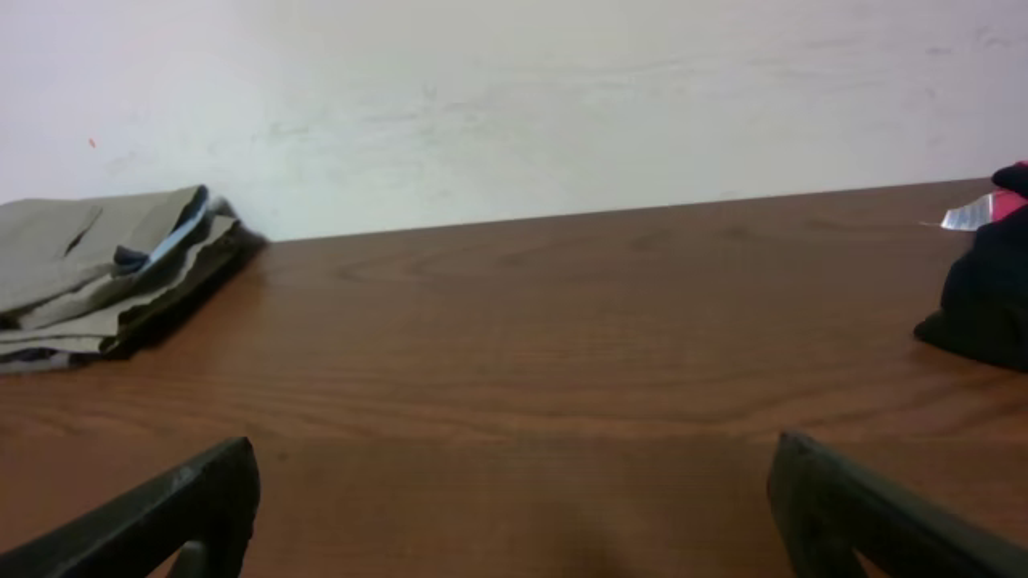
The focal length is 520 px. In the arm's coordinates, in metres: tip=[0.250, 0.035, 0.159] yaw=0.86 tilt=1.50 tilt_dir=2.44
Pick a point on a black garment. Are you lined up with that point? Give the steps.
Black garment: at (975, 328)
Where the gripper would land if lowered vertically: below the picture
Error right in the picture ≈ 0.268 m
Error up in the picture ≈ 0.210 m
Picture right, in the arm's axes = (cos(yaw), sin(yaw)) = (cos(0.86), sin(0.86)) = (0.652, 0.758)
Picture up, in the arm's axes = (-sin(yaw), cos(yaw)) = (-0.758, 0.652)
Move = error right * picture right + error up * picture up = 0.268 * (0.652, 0.758) + 0.210 * (-0.758, 0.652) = (0.016, 0.340) m
New position = tip + move = (0.250, 0.035) + (0.016, 0.340) = (0.266, 0.375) m
Length of the move = sqrt(0.016^2 + 0.340^2) = 0.340 m
Lined up (within 0.02 m)? 0.340 >= 0.02, so no
